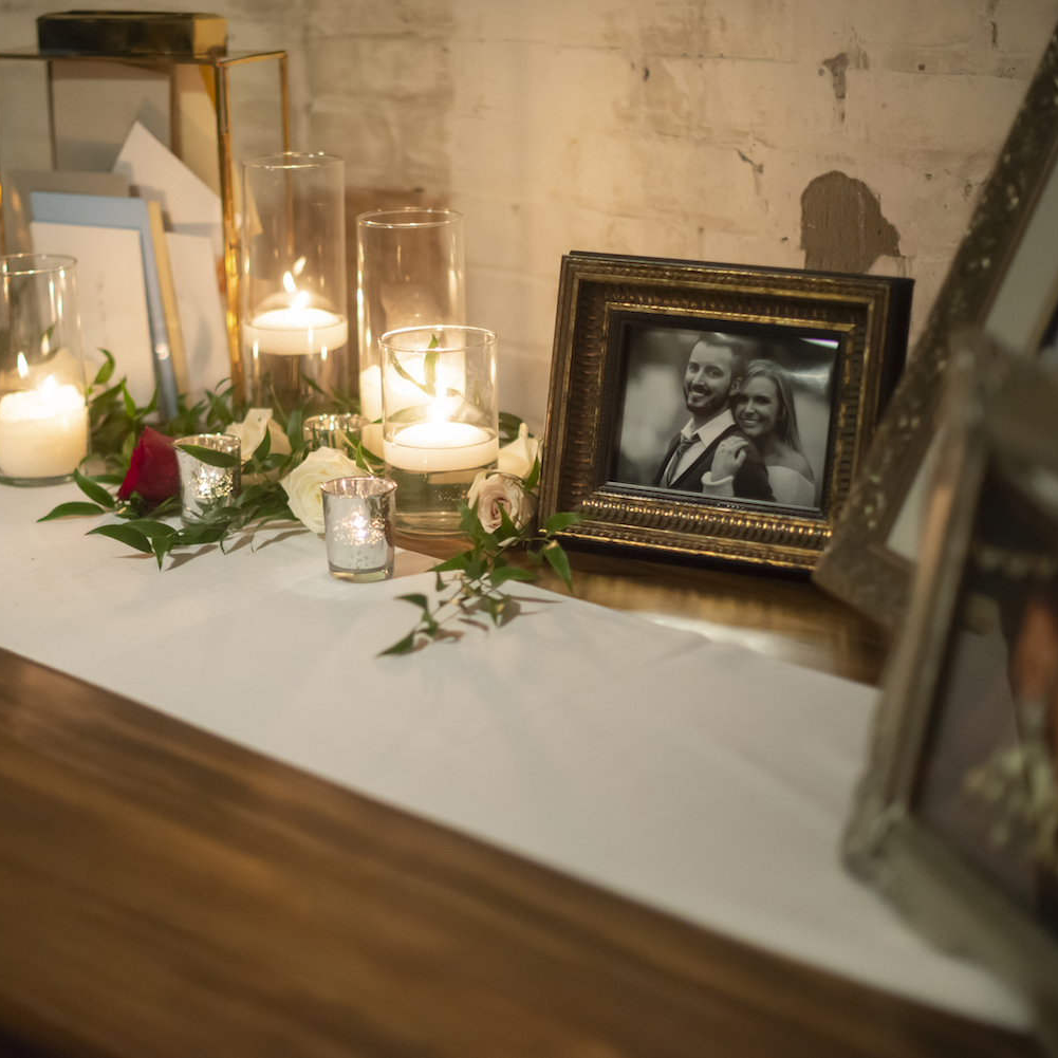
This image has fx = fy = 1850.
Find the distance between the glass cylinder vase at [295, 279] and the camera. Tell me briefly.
Roughly 1.70 metres from the viewpoint.

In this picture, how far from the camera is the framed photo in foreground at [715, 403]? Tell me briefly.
Looks like 1.37 metres.

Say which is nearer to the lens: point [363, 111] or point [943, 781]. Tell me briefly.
Point [943, 781].

